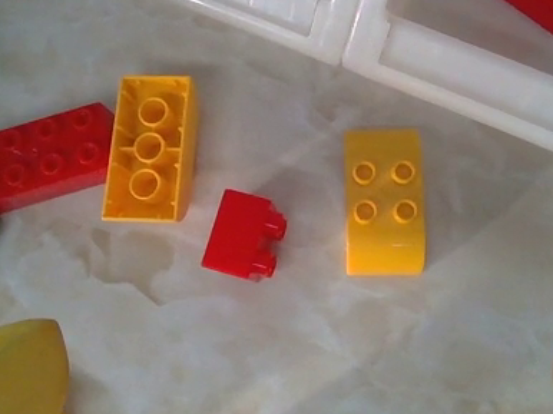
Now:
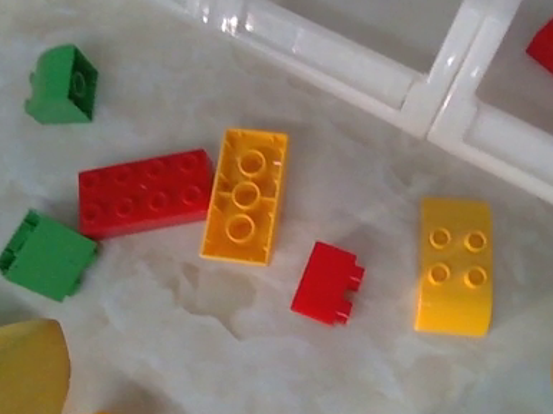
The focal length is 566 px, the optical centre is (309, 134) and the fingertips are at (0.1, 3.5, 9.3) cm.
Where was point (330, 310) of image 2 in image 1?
[245, 263]
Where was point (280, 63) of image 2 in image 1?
[179, 0]
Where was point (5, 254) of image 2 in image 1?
out of view
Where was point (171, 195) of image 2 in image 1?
[65, 156]
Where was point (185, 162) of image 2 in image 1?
[78, 118]
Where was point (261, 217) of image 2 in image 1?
[168, 169]
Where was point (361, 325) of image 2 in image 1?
[290, 276]
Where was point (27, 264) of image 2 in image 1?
out of view
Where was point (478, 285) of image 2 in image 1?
[408, 219]
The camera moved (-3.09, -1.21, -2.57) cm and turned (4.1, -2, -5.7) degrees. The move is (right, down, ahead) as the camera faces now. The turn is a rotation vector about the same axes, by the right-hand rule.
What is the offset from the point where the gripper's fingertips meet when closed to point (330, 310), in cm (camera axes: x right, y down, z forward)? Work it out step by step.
Match in image 1: (245, 263)
Lens distortion: small
Without the rotation = (245, 263) rotated by (-4.1, 2, 5.7) degrees = (249, 300)
Shift in x = 249 − 330 = -81 px
Pixels from centre = 249 − 309 = -60 px
Depth = (focal length × move right − pixels from centre × move ahead) / shift = (566 × (-3.09) − (-60) × (-2.57)) / (-81) = (-1748.94 − 154.2) / (-81) = -1903.14 / (-81) = 23.5 cm
Right of the camera = (x − centre x) × depth / focal length = (330 − 309) × 23.5 / 566 = 0.9 cm
Down from the camera = (y − centre y) × depth / focal length = (310 − 134) × 23.5 / 566 = 7.3 cm
Offset = (right, down, depth) − fingertips = (0.9, 7.3, 23.5) − (0.1, 3.5, 9.3) = (0.8, 3.8, 14.2) cm
Between the fingers? no
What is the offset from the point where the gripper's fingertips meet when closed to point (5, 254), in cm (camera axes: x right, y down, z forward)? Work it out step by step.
Match in image 1: out of view, so can't triangulate
Estimated depth ≈ 27.1 cm
Right of the camera ≈ -14.8 cm
Down from the camera ≈ 5.8 cm
Offset = (right, down, depth) − fingertips = (-14.8, 5.8, 27.1) − (0.1, 3.5, 9.3) = (-14.9, 2.3, 17.8) cm
Between the fingers? no
